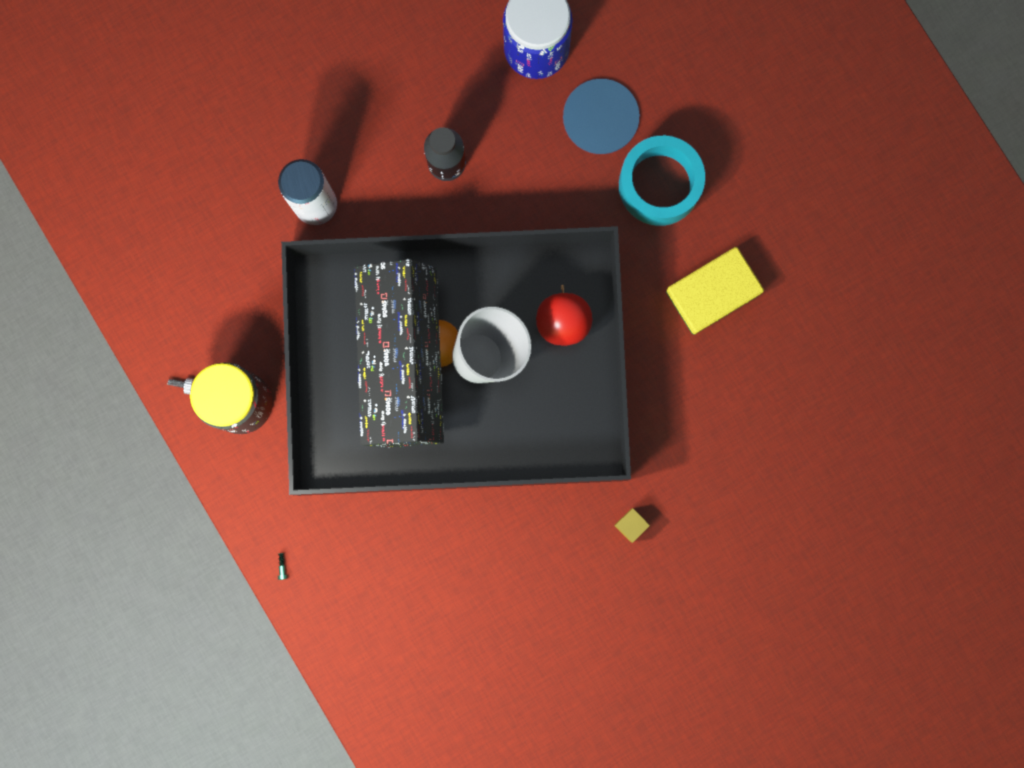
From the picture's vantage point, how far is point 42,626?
271.1cm

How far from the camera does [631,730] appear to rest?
6.049 feet

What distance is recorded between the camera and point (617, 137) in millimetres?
1905

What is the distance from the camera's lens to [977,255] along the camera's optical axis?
6.211 feet

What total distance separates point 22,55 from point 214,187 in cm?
29.6

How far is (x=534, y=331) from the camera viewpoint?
6.183ft

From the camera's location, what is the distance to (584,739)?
6.047 ft

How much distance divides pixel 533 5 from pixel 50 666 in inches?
61.20

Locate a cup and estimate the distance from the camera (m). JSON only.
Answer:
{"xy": [491, 346], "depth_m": 1.843}

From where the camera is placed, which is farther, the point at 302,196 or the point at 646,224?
the point at 646,224

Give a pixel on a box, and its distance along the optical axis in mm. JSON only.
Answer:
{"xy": [398, 354], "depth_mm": 1758}

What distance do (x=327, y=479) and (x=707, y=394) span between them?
1.559 feet

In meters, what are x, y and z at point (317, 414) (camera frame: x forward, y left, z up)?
(1.877, 0.238, -0.037)

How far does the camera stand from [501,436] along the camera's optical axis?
1.873 m

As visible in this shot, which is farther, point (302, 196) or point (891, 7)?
point (891, 7)

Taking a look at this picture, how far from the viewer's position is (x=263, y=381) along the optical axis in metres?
1.863

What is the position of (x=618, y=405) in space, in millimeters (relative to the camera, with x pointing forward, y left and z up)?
(1876, -130, -26)

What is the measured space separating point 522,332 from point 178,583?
1182 mm
